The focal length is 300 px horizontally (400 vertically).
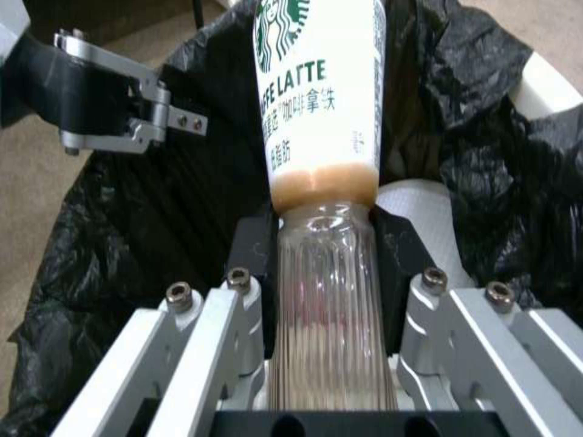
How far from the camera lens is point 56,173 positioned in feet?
2.035

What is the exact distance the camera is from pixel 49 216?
573 mm

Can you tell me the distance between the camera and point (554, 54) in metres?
0.957

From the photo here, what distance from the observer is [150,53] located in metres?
0.825

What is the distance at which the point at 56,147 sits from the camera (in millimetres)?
654

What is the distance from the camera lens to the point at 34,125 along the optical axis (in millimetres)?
677

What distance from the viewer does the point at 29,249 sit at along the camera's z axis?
542 millimetres

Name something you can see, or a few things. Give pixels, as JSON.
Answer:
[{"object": "bottle", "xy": [325, 182]}]

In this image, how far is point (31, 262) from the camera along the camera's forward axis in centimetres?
52.9
